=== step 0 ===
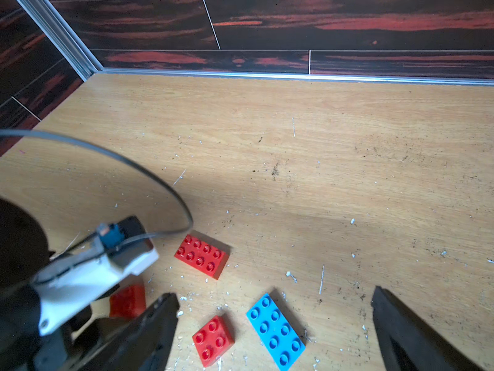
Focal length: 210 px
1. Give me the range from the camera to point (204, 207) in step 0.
~0.339 meters.
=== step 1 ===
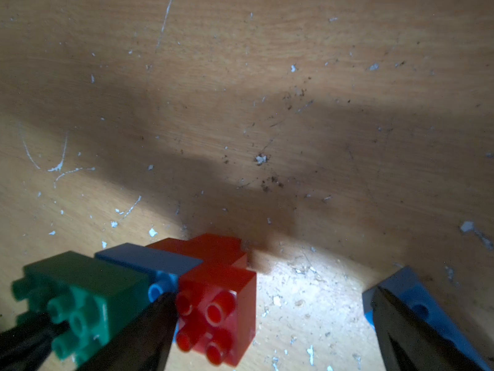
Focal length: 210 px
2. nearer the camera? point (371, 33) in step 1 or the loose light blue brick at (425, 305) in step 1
The loose light blue brick at (425, 305) in step 1.
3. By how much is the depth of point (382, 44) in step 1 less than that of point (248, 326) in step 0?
0.137 meters.
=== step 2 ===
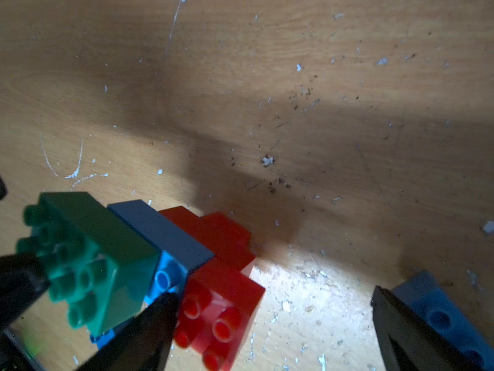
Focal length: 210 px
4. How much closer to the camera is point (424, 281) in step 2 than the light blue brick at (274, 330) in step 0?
0.126 meters.
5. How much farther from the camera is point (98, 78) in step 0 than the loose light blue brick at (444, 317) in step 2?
0.579 meters.
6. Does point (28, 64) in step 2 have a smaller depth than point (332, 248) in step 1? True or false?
False.
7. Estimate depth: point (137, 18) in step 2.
~0.190 meters.
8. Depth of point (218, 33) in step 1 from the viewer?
~0.148 meters.
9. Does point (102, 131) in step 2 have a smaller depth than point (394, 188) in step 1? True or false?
False.
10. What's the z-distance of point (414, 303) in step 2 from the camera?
~0.081 meters.
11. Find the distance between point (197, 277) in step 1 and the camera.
~0.098 meters.
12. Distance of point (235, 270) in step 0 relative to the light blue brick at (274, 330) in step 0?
~0.084 meters.
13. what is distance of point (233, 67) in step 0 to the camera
~0.544 meters.
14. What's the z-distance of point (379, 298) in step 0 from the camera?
~0.089 meters.
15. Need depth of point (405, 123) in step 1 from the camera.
~0.101 meters.
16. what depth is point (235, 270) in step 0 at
~0.277 meters.
